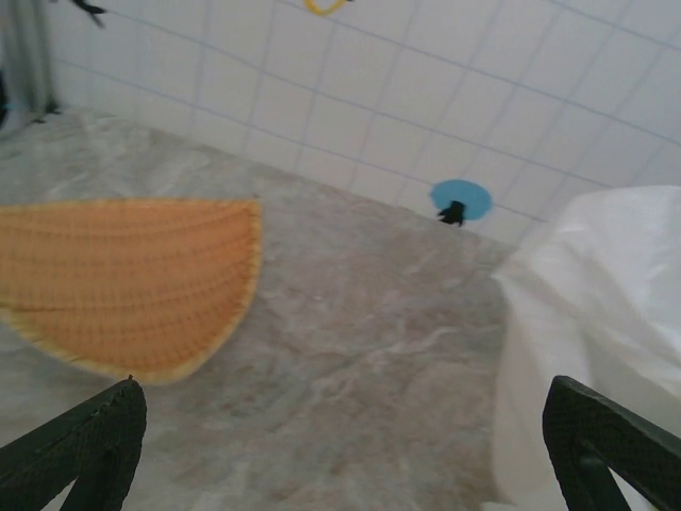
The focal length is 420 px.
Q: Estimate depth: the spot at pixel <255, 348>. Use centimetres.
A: 34.1 centimetres
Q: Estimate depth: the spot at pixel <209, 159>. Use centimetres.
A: 52.0 centimetres
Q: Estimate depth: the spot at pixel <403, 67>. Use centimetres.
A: 48.1 centimetres
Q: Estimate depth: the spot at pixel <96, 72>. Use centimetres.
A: 51.5 centimetres
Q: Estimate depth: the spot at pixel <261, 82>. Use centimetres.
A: 50.6 centimetres
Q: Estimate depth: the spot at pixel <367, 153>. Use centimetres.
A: 55.3 centimetres
